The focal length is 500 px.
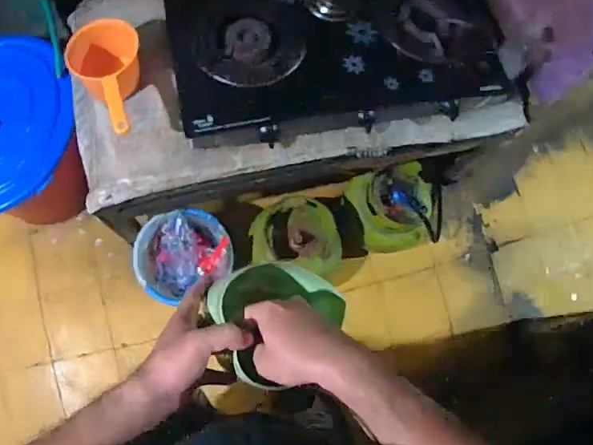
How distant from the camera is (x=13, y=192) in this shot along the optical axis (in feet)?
3.37

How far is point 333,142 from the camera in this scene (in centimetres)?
98.7

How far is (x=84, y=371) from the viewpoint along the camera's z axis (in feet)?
4.33

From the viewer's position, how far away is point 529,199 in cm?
160.8

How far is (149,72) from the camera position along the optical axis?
3.219 feet

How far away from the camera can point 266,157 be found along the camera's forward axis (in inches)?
38.32

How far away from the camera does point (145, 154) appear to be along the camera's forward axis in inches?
37.48

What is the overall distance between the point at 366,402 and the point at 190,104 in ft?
2.25

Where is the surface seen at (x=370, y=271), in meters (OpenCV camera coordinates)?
(0.213, 0.140, 1.410)

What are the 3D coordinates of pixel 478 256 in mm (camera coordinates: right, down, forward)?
(593, 108, 1537)

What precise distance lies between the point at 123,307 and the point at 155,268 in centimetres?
29.6

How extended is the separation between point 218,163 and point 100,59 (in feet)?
1.25

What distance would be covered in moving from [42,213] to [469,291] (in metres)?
1.37

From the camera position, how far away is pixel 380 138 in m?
1.02

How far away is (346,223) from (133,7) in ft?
2.54

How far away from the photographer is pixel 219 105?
91.3 centimetres

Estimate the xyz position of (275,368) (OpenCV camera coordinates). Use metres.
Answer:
(-0.018, 0.137, 0.451)

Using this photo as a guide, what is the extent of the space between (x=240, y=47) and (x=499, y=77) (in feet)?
1.92
